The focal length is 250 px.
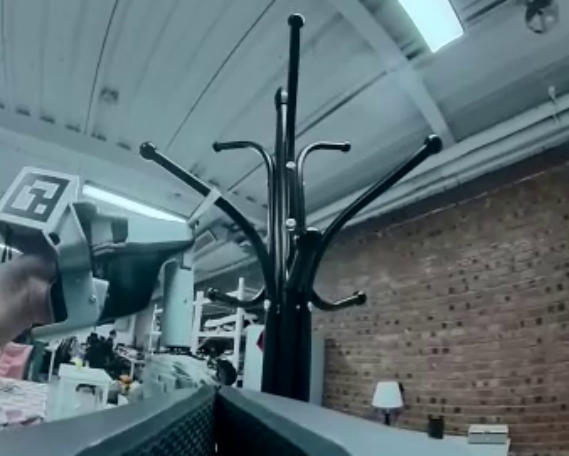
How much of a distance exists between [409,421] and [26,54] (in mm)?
3827

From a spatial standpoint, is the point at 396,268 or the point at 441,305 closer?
the point at 441,305

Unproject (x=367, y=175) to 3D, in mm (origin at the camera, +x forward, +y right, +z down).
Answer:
(2537, 815, -508)

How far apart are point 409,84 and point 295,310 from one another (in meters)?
1.69

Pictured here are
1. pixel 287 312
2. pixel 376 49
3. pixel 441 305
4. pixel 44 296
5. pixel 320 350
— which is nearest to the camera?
pixel 44 296

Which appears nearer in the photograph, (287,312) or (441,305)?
(287,312)

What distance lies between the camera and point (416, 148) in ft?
7.19

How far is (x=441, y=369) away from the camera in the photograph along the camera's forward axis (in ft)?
5.30

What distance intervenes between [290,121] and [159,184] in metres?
2.22

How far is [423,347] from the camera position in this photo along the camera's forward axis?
177.2cm

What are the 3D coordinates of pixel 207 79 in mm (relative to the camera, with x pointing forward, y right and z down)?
(1563, -464, -1012)

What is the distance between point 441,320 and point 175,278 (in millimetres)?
2078

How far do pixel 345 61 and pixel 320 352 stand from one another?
90.57 inches

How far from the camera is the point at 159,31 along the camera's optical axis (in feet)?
3.97

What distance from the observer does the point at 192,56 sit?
4.575 feet

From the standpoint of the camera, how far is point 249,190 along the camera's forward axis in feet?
9.02

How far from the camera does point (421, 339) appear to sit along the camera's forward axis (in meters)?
1.80

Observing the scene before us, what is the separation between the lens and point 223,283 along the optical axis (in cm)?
402.4

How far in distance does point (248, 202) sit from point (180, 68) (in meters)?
1.64

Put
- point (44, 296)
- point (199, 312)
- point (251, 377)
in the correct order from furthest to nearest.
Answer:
point (199, 312)
point (251, 377)
point (44, 296)

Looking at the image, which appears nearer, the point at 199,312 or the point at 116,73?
the point at 116,73

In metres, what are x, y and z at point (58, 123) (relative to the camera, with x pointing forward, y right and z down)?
(1.592, -1.869, -0.997)

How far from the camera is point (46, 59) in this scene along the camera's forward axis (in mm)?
1111
